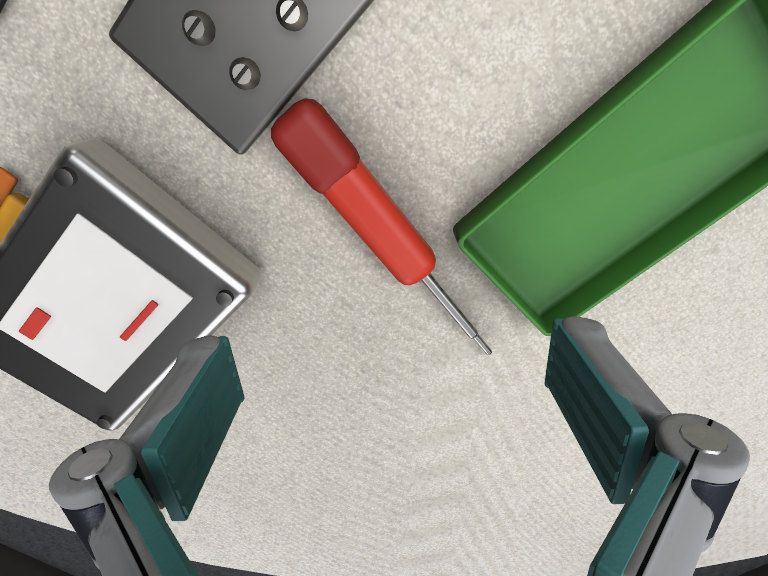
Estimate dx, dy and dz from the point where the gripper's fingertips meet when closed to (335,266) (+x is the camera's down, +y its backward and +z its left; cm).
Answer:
(-3.7, -16.6, 3.6)

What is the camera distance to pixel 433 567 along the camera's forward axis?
46.5 centimetres

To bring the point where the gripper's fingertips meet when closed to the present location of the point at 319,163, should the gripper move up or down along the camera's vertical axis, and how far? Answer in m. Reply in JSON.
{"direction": "up", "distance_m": 0.091}

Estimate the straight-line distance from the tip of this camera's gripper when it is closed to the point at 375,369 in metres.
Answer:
0.211

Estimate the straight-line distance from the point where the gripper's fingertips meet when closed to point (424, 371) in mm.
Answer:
215

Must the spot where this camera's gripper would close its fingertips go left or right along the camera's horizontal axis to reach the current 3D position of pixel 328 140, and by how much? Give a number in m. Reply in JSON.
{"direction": "left", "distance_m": 0.032}

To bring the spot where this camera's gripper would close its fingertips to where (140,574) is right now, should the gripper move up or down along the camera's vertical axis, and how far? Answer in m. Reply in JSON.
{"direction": "down", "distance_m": 0.024}

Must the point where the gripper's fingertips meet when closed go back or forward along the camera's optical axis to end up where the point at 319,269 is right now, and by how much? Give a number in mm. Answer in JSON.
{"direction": "forward", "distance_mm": 167}

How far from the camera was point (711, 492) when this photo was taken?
81 mm

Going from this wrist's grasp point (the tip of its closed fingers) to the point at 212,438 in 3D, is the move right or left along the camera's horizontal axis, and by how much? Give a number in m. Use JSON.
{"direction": "left", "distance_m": 0.049}

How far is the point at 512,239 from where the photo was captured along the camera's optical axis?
291 mm

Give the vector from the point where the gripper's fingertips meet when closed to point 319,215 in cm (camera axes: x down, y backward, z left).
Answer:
(-6.9, -14.9, 4.4)

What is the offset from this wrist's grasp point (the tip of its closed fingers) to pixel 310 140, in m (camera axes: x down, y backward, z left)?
(-0.102, -0.100, 0.042)

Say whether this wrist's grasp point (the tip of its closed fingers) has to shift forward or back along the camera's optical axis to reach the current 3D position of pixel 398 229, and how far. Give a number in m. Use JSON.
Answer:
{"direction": "forward", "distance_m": 0.127}

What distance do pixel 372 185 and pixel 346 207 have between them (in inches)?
0.78

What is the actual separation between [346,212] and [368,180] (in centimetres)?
2.3

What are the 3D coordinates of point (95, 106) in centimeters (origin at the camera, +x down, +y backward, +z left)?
(-10.6, -25.3, 16.9)

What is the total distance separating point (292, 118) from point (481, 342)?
0.197 m

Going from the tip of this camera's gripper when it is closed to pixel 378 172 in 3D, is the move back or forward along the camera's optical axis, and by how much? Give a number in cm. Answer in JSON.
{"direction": "forward", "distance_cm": 13.6}

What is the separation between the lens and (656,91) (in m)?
0.248
